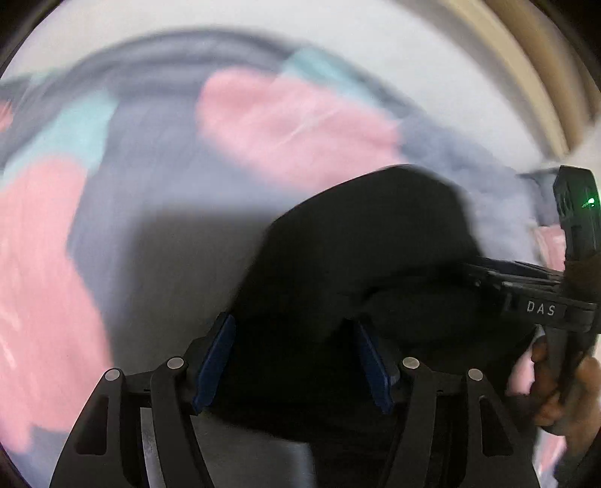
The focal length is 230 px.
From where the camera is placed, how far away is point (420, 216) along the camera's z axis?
0.141 m

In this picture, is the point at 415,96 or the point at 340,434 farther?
the point at 415,96

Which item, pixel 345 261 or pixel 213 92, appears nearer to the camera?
pixel 345 261

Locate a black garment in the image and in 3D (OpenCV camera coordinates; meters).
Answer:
(360, 262), at (0.035, 0.004, 0.124)

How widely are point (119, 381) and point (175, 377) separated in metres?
0.026

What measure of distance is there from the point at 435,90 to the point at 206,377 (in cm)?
47.8

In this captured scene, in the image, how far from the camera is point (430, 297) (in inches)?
5.16

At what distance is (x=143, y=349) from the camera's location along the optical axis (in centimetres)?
8.6

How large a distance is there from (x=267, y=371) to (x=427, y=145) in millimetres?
299

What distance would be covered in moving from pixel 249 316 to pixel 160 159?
115mm

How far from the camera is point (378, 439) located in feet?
0.302

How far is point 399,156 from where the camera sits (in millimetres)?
211

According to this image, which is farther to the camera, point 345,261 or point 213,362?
point 345,261

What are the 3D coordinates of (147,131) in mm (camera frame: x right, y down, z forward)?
(-111, -92, 127)

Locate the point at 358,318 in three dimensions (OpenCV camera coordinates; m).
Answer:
(0.030, 0.031, 0.108)

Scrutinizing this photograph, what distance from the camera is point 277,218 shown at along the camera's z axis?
13.9 centimetres

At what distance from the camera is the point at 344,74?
23.6 centimetres

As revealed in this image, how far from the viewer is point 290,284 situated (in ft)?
0.386
